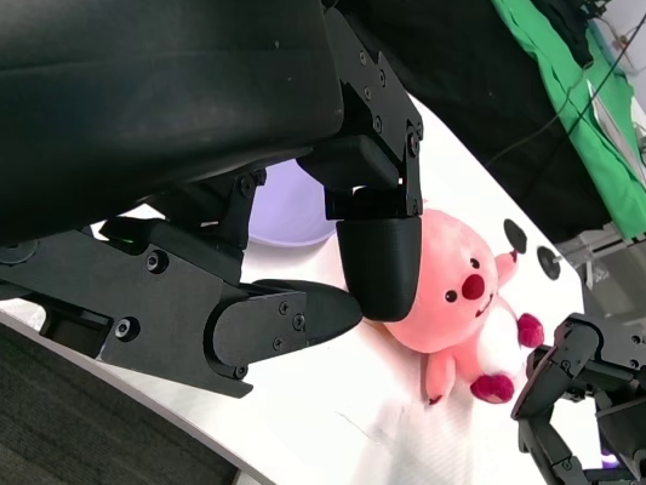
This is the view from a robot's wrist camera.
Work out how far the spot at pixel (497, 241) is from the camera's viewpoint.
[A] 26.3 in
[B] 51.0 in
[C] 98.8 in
A
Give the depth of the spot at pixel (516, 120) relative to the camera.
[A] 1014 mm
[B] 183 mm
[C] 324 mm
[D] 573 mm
A
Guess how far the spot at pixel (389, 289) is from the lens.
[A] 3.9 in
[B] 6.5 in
B
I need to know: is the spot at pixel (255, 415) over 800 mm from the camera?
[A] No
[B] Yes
A
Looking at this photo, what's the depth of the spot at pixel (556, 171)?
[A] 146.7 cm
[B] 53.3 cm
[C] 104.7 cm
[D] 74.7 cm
C
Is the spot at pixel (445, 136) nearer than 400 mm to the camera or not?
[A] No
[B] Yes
A
